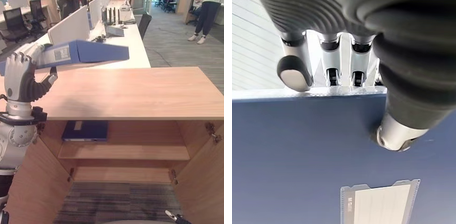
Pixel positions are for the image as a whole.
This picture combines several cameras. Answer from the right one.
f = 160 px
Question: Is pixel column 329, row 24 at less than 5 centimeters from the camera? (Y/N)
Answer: N

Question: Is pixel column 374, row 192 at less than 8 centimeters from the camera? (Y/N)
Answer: N

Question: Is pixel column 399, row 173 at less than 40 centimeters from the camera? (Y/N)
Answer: Y

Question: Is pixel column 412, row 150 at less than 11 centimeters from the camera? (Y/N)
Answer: N

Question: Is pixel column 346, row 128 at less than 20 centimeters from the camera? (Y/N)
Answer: Y

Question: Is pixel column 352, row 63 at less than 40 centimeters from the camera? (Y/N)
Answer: Y

